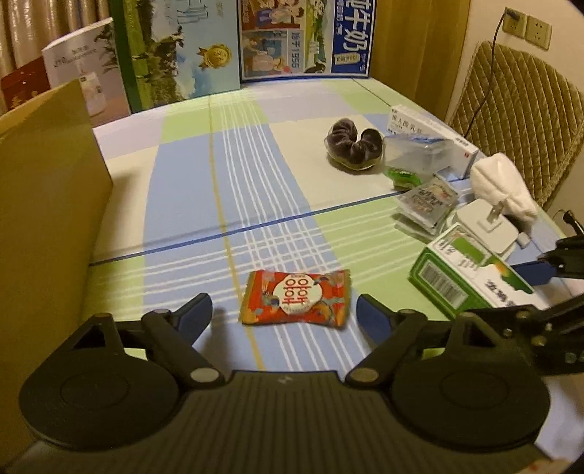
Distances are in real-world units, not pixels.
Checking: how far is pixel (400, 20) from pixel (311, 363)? 0.846 m.
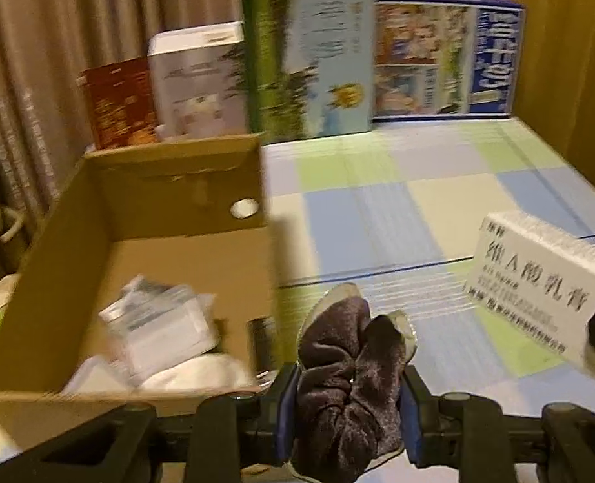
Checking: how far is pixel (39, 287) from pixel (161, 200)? 0.211 m.
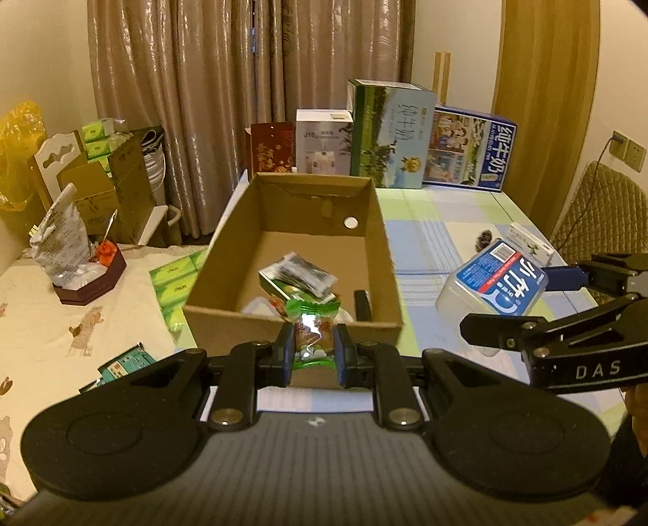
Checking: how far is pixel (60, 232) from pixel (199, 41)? 1.160 m.
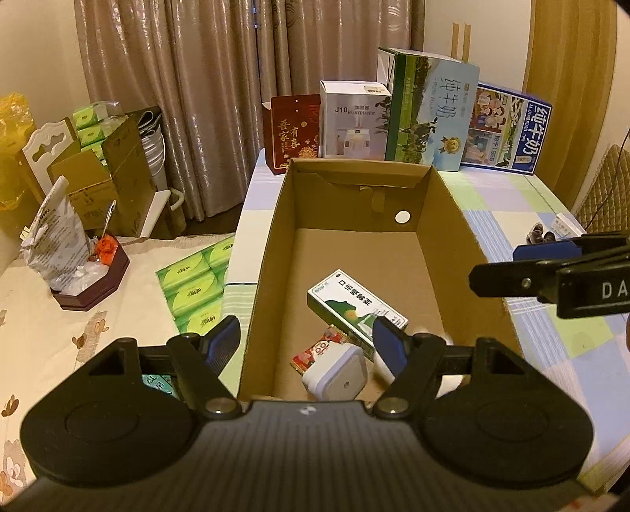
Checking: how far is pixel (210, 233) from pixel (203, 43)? 1.077 m.
